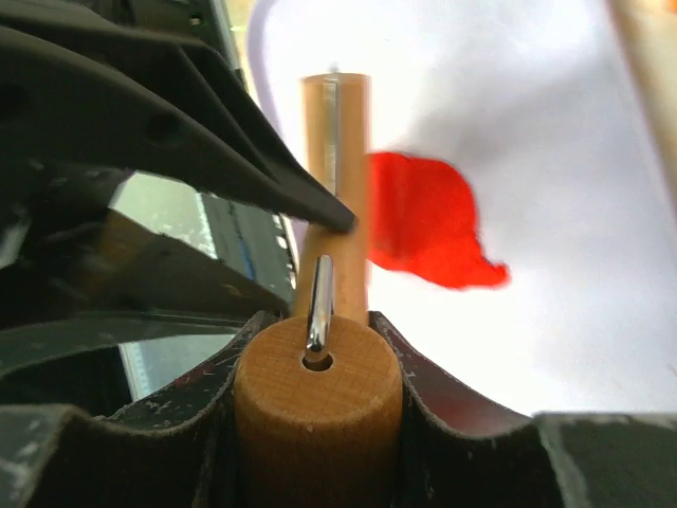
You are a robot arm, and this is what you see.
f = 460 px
Estimate the camera's range to pixel x=376, y=90. Use mm. -> 261
Say the depth of the rolling pin seen at x=351, y=159. Use mm. -> 174
Pixel x=115, y=110 — depth, in mm? -> 90
Can you tell how far pixel x=424, y=139 is from the camera, in mm? -> 241
